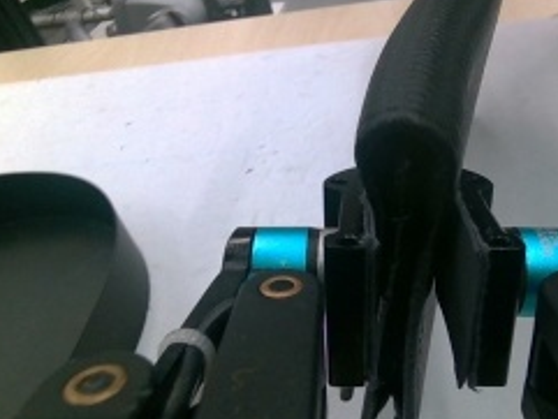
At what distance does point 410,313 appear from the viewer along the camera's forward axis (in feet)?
0.291

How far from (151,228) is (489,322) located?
20.1 centimetres

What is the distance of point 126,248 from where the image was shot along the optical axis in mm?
209

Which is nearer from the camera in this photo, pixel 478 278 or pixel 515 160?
pixel 478 278

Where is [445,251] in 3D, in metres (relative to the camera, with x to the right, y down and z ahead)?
(0.030, 0.008, 0.088)

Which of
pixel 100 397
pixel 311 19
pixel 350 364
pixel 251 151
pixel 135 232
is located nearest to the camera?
pixel 100 397

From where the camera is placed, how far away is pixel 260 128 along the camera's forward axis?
0.963 feet

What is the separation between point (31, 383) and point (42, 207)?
9.4 cm

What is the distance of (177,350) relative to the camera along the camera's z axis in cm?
7.0

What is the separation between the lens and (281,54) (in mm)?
360

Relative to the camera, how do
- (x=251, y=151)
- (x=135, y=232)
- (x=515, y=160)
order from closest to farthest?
(x=515, y=160) → (x=135, y=232) → (x=251, y=151)

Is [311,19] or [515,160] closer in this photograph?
[515,160]

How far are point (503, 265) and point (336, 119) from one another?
220 mm

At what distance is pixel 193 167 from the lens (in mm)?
281

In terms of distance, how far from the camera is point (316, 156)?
262 mm

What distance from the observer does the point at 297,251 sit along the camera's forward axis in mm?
89

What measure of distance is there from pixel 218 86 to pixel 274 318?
294 millimetres

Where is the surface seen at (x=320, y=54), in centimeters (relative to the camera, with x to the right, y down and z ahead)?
(3.0, -10.7, 34.6)

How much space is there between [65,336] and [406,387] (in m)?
0.162

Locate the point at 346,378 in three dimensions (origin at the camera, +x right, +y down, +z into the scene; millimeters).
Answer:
(12, 29, 85)

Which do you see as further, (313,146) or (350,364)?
(313,146)

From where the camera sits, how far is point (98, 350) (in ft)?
0.586

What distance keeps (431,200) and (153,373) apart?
0.164 ft
